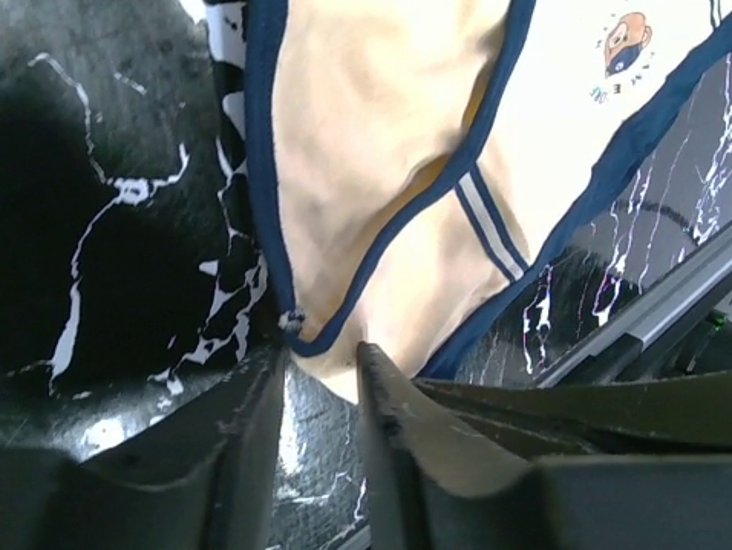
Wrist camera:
further back: pixel (368, 276) or pixel (559, 66): pixel (559, 66)
camera depth of pixel (11, 411) (inches): 4.2
real distance pixel (559, 66) to pixel (368, 276) (inches): 3.5
estimated 3D distance, pixel (46, 365) to pixel (103, 117) (inches): 1.9
Euclidean pixel (11, 411)–pixel (92, 207) (inches): 1.7
distance from camera to pixel (32, 143) (inches): 3.7
pixel (103, 117) depth value (inches): 3.9
